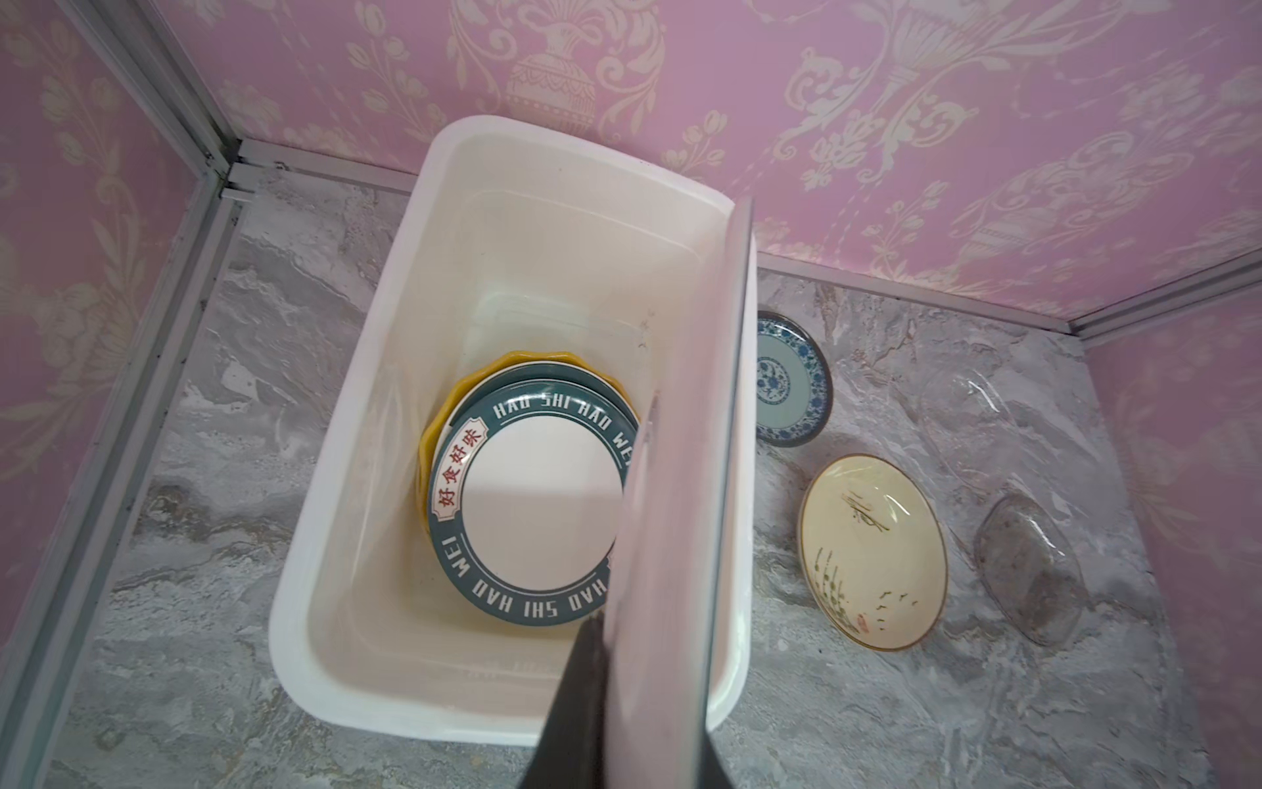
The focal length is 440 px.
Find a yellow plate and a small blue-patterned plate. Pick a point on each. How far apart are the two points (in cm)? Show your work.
Yellow plate: pixel (514, 357), depth ≈ 37.7 cm
Small blue-patterned plate: pixel (795, 382), depth ≈ 52.2 cm
Difference across the image ≈ 29.5 cm
Depth difference = 52.2 - 37.7 = 14.5 cm
Straight-line distance = √(difference across the image² + depth difference²) = √(29.5² + 14.5²) = 32.9 cm
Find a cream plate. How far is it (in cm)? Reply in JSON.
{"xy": [869, 535], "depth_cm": 48.5}
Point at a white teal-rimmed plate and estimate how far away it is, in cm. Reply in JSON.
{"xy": [523, 505], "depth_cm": 34.9}
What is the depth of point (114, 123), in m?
0.358
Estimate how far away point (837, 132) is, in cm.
42.2
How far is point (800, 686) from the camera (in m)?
0.421
